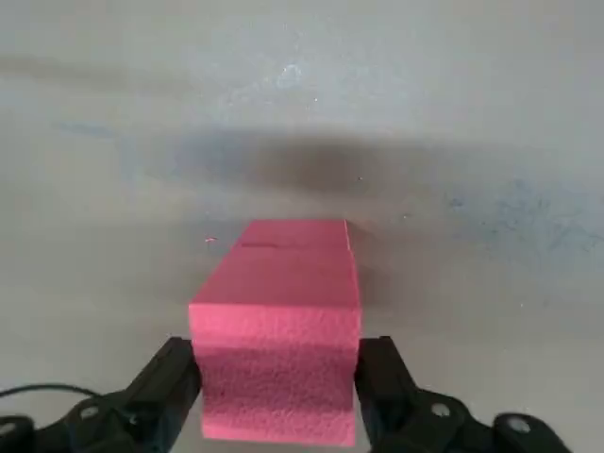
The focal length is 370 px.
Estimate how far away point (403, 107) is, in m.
0.22
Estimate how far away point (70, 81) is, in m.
0.22
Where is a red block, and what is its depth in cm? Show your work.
Location: (276, 315)
Opposite edges: (191, 329), (359, 333)
Apparent span = √((359 − 191)² + (333 − 329)²) = 168 px
True span ≈ 5.6 cm
Distance = focal length × true span ÷ apparent span = 370 × 5.6 ÷ 168 = 12.3 cm
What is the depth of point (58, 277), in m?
0.26
